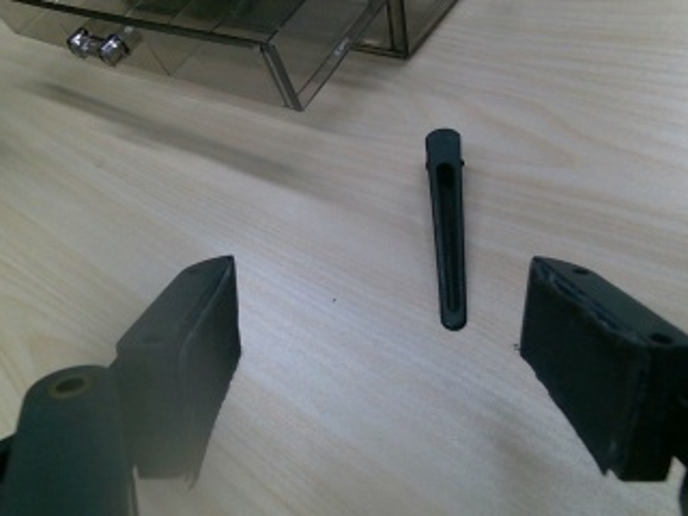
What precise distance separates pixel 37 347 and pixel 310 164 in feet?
0.43

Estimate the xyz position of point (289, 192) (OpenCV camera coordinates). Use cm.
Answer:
(-2.3, -2.8, 20.0)

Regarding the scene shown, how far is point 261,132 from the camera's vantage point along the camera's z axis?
0.742 feet

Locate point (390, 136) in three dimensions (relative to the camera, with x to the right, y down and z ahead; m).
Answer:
(0.020, -0.054, 0.206)

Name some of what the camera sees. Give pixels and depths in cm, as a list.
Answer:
- clip (448, 228): 16.6 cm

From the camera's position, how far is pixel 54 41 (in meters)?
0.26

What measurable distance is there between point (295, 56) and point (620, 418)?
0.496 feet

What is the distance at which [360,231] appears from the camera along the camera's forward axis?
18.0 centimetres

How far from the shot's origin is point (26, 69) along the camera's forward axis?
31.8 cm

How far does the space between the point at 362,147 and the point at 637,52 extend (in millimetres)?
127

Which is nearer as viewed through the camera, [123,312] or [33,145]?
[123,312]

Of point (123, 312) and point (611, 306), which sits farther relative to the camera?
point (123, 312)

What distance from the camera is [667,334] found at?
0.221 feet

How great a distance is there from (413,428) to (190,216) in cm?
13.0

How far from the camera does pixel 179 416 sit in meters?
0.07

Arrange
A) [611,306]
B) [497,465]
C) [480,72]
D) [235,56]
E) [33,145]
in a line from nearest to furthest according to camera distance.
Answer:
[611,306], [497,465], [235,56], [480,72], [33,145]

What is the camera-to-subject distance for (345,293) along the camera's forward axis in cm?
16.6

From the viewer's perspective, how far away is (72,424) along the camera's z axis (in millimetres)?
56
